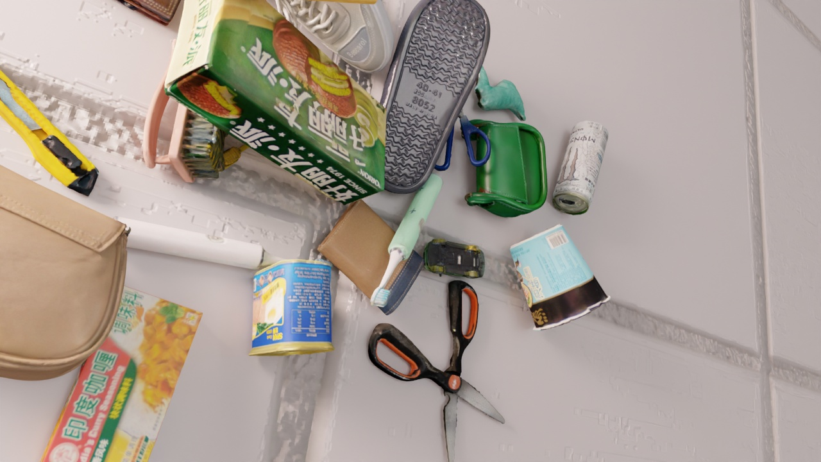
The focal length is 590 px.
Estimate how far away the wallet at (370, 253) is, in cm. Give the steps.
Edges: (336, 222), (408, 291)
Physical span ~ 11.5 cm
Span in pixels = sqrt((408 - 336)**2 + (291 - 222)**2) = 100 px
Distance = focal length * physical span / span in pixels = 590 * 11.5 / 100 = 67.8 cm
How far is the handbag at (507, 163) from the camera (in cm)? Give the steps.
Edges: (506, 122), (506, 217)
Physical span ~ 13.0 cm
Span in pixels = 217 - 122 = 95 px
Distance = focal length * physical span / span in pixels = 590 * 13.0 / 95 = 80.7 cm
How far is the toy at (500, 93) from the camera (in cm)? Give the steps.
Edges: (475, 89), (523, 103)
Physical span ~ 7.3 cm
Span in pixels = sqrt((523 - 475)**2 + (103 - 89)**2) = 50 px
Distance = focal length * physical span / span in pixels = 590 * 7.3 / 50 = 86.1 cm
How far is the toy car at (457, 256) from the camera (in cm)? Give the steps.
Edges: (423, 254), (484, 261)
Physical span ~ 7.8 cm
Span in pixels = sqrt((484 - 423)**2 + (261 - 254)**2) = 61 px
Distance = focal length * physical span / span in pixels = 590 * 7.8 / 61 = 75.4 cm
